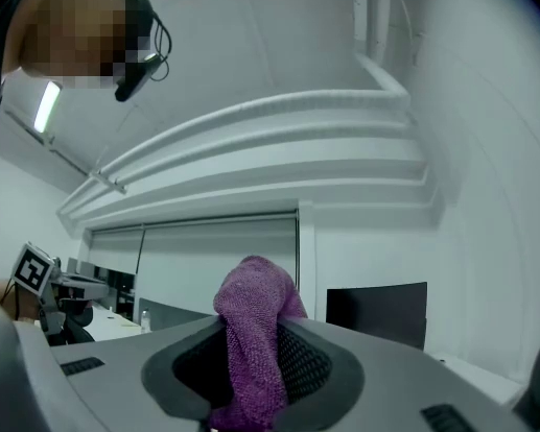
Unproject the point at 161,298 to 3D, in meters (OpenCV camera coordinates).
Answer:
(-1.026, 0.776, 1.162)

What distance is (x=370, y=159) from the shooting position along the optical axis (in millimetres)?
958

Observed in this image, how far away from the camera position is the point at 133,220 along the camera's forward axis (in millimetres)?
1454

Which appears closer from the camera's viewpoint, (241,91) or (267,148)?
(267,148)

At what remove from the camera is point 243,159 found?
1.15 meters

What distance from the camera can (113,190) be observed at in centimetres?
118.8

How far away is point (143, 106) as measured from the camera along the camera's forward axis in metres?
1.57

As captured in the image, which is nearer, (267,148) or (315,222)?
(315,222)

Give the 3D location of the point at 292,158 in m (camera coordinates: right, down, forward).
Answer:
(0.160, -0.398, 1.065)

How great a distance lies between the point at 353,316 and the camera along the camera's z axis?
56.0cm

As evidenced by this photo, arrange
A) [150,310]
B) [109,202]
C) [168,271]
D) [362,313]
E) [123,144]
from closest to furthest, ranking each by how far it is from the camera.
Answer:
[362,313]
[150,310]
[168,271]
[109,202]
[123,144]

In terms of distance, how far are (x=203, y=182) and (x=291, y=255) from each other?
0.91 meters

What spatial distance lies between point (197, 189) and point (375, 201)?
1368 millimetres

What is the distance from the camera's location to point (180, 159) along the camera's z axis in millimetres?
962

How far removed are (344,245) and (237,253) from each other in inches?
30.77

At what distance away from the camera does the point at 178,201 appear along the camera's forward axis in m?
1.28

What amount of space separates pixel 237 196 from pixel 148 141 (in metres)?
0.73
